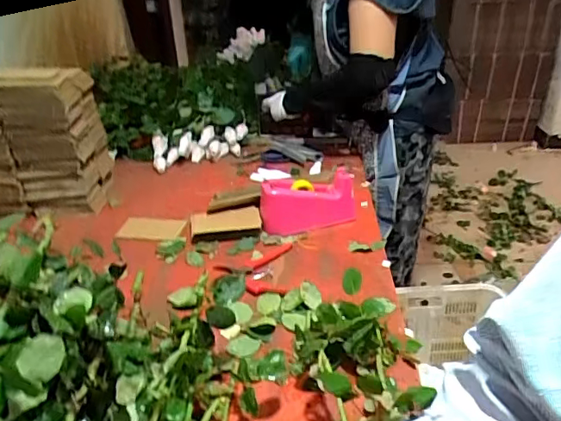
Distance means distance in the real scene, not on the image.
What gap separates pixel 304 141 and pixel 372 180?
23.1 centimetres

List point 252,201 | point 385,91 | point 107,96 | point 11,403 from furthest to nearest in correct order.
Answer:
1. point 107,96
2. point 385,91
3. point 252,201
4. point 11,403

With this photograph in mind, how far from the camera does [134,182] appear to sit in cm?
132.1

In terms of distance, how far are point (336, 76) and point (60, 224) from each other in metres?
0.797

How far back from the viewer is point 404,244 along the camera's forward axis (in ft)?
5.453

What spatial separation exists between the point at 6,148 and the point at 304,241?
667mm

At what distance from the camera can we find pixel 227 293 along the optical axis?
0.709 meters

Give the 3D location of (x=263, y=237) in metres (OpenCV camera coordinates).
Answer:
(-0.037, 0.057, 1.078)

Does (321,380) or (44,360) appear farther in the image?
(321,380)

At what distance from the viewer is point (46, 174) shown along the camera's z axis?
1.117m

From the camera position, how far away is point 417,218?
1649mm

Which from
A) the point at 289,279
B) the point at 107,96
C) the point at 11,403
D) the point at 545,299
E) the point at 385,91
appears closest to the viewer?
the point at 545,299

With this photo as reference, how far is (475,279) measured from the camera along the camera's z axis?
2.357 metres

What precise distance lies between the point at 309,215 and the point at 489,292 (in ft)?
3.086

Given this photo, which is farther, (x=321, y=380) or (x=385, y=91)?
(x=385, y=91)

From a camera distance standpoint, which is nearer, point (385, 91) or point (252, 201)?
point (252, 201)

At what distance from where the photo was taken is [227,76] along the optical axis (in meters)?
1.715

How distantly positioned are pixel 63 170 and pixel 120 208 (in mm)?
180

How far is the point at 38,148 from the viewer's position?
107.8cm

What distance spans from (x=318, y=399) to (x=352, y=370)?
0.068 meters

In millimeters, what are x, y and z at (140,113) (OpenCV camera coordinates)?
(-439, -305, 1591)

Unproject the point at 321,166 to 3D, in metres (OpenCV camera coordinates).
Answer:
(0.113, -0.121, 1.387)

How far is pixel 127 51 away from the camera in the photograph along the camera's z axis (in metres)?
2.034
